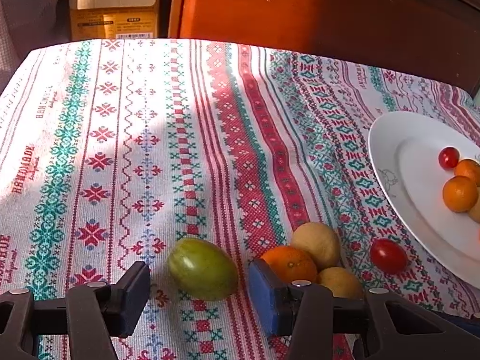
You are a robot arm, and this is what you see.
- the smooth oval green fruit at (203, 270), width
- 37 millimeters
